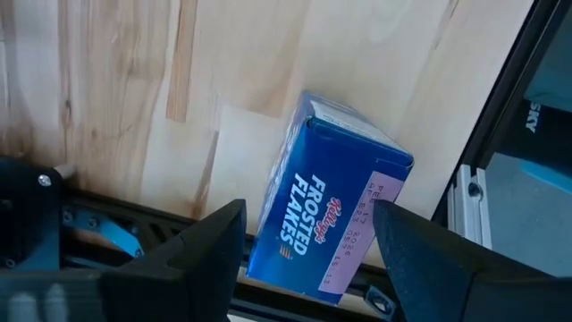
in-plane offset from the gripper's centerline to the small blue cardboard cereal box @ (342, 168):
Right: 0.01 meters, up: 0.02 meters.
